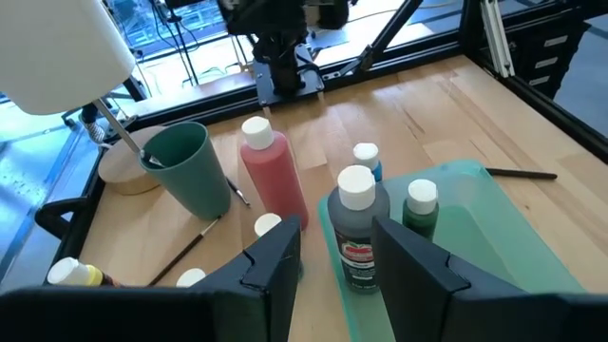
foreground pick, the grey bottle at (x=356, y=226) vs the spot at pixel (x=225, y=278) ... the spot at pixel (x=225, y=278)
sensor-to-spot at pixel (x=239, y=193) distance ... 460 millimeters
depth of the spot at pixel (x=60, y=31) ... 339 millimeters
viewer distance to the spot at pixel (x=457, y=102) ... 510 millimeters
